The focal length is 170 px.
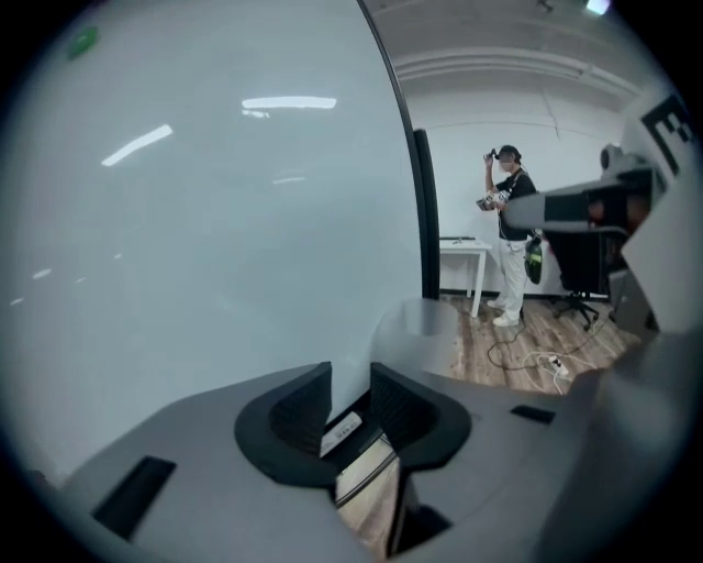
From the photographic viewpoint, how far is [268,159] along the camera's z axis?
8.3cm

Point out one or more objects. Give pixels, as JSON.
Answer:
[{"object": "white marker", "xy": [343, 428]}]

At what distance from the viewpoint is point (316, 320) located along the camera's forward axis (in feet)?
0.417

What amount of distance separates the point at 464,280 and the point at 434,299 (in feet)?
7.327

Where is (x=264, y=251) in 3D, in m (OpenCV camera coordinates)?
(-0.053, -0.018, 0.093)

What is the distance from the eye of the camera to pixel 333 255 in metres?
0.128

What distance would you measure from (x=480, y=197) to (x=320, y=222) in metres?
2.352

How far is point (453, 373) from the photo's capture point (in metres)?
1.122

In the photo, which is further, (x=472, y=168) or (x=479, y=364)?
(x=472, y=168)

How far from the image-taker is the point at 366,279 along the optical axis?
0.158 m

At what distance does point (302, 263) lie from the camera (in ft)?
0.368

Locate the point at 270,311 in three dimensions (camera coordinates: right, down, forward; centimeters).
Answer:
(-5.2, 2.0, 10.1)

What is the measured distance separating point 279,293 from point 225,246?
0.143 ft

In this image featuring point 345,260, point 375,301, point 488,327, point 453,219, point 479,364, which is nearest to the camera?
point 345,260

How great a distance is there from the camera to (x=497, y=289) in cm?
177.5

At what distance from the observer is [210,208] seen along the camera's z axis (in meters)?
0.069

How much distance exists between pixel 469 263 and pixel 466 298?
0.482 metres

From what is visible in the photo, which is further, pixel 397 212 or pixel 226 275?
pixel 397 212
